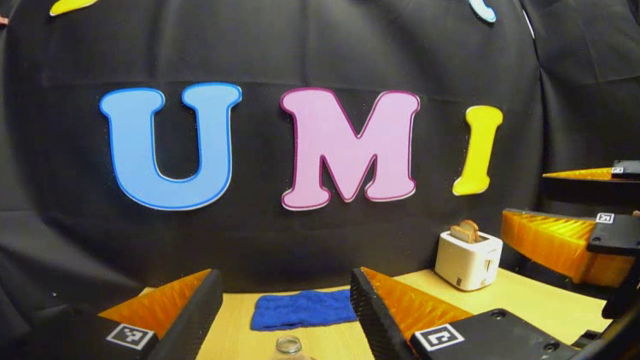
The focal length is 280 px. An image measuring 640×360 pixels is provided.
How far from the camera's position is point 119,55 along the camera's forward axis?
1.539 ft

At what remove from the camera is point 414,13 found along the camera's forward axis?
61.9 cm

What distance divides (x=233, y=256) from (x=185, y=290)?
0.599 meters

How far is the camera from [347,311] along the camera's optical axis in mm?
657

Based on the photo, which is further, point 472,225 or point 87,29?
point 472,225

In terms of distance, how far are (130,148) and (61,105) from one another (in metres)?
0.272

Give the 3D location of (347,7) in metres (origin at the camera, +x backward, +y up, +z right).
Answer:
(-0.578, 0.496, 0.087)

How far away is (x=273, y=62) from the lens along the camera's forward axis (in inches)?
22.61

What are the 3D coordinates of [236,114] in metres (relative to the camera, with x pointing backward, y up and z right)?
(-0.581, 0.164, -0.185)

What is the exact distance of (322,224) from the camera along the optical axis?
0.703 metres

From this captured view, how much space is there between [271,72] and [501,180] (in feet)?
2.784

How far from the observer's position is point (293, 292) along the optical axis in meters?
0.757

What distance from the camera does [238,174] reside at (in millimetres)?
616

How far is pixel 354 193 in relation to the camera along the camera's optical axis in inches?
27.26

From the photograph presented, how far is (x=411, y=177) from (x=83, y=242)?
3.147 feet

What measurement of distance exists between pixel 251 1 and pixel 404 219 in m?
0.776

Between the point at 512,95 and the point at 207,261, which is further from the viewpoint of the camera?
the point at 512,95

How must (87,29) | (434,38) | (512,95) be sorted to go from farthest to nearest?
1. (512,95)
2. (434,38)
3. (87,29)

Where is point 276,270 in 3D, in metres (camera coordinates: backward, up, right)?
(-0.717, -0.286, -0.113)

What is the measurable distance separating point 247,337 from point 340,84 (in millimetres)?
747

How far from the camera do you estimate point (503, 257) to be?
886mm

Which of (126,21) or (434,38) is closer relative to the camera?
(126,21)

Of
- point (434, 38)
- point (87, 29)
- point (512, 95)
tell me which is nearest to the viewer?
point (87, 29)
